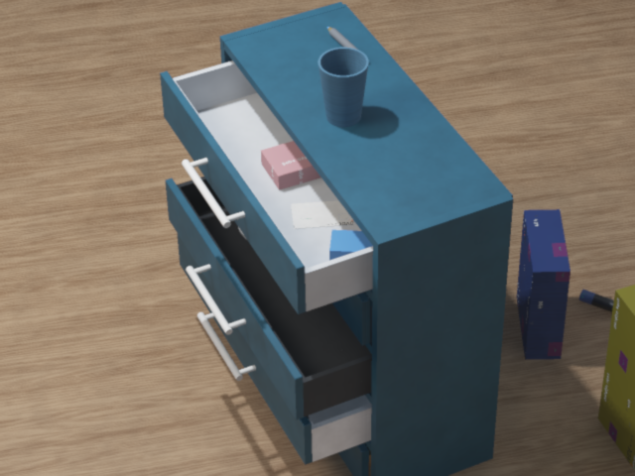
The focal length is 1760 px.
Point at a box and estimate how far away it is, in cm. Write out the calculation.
Pixel: (543, 284)
Endpoints: (537, 359), (549, 209)
Span in the image = √((549 - 537)² + (359 - 209)²) = 150 px
Physical span ≈ 24.9 cm
Distance from the camera = focal length · physical span / span in the image = 1760 · 24.9 / 150 = 292.2 cm
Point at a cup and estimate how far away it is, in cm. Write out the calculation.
Pixel: (343, 84)
Endpoints: (343, 48), (343, 126)
Span in the image = 126 - 48 = 78 px
Physical span ≈ 11.1 cm
Distance from the camera = focal length · physical span / span in the image = 1760 · 11.1 / 78 = 250.5 cm
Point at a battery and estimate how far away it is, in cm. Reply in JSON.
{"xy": [596, 299], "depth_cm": 298.4}
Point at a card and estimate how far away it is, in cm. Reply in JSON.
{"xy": [319, 214], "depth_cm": 252.7}
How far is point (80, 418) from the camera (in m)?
2.823
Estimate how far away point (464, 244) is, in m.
2.406
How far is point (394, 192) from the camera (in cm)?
240.7
